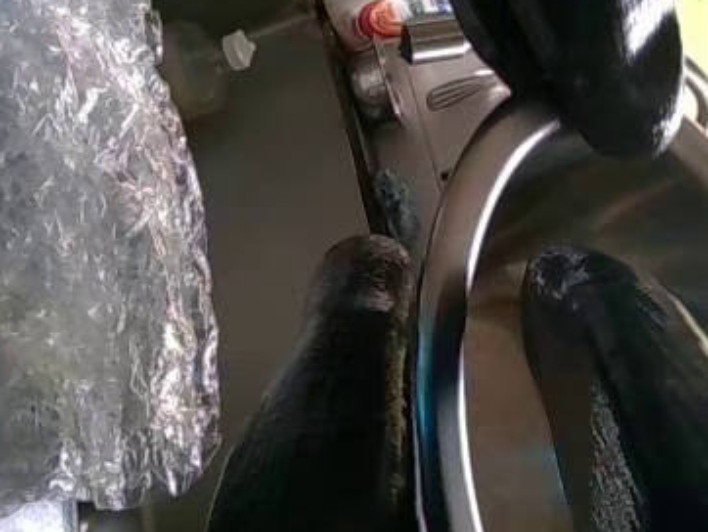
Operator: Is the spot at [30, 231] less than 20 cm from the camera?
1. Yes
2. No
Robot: 1.
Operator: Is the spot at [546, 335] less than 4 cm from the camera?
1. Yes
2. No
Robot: 2.
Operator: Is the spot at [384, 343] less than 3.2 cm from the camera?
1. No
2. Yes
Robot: 1.
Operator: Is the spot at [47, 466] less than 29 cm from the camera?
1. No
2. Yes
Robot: 2.
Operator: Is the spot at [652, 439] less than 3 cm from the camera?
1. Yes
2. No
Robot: 2.
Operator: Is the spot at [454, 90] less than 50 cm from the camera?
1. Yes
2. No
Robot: 2.
